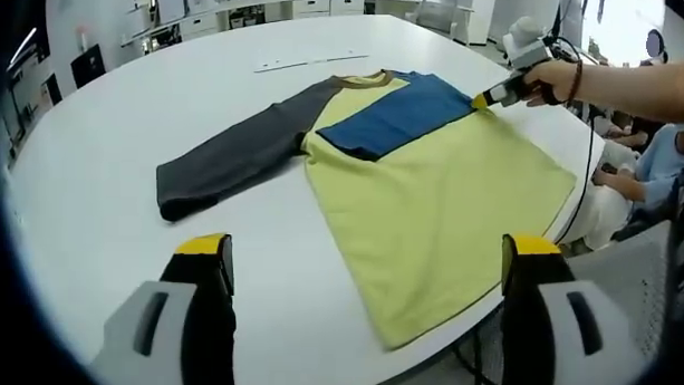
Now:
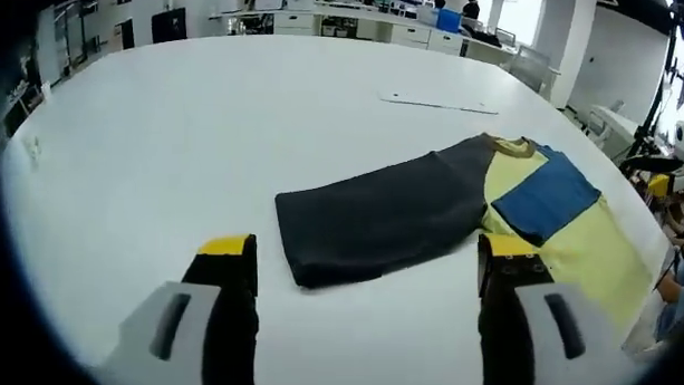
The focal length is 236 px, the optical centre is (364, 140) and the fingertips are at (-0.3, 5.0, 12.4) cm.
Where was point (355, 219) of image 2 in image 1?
[203, 166]
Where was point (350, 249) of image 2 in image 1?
[197, 187]
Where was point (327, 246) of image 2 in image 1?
[182, 189]
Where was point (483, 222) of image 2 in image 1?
[303, 148]
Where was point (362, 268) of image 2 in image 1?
[202, 198]
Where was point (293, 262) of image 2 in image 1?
[160, 206]
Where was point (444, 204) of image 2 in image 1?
[269, 141]
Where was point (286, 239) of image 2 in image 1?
[158, 193]
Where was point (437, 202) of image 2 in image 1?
[263, 141]
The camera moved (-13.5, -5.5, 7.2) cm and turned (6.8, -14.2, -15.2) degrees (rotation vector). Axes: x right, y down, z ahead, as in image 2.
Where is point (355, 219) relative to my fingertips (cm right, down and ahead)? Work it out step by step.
In image 1: (203, 166)
Lens distortion: too large to triangulate
Estimated depth: about 21.2 cm
Right of the camera: about -0.9 cm
Down from the camera: about 7.4 cm
From the fingertips = (right, down, depth) - fingertips = (-0.9, 7.4, 21.2) - (-0.3, 5.0, 12.4) = (-0.6, 2.4, 8.8) cm
Between the fingers? no
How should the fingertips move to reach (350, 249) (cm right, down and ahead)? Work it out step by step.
In image 1: (197, 187)
Lens distortion: too large to triangulate
Estimated depth: about 18.4 cm
Right of the camera: about -1.1 cm
Down from the camera: about 9.2 cm
From the fingertips = (right, down, depth) - fingertips = (-1.1, 9.2, 18.4) - (-0.3, 5.0, 12.4) = (-0.8, 4.2, 6.0) cm
Between the fingers? no
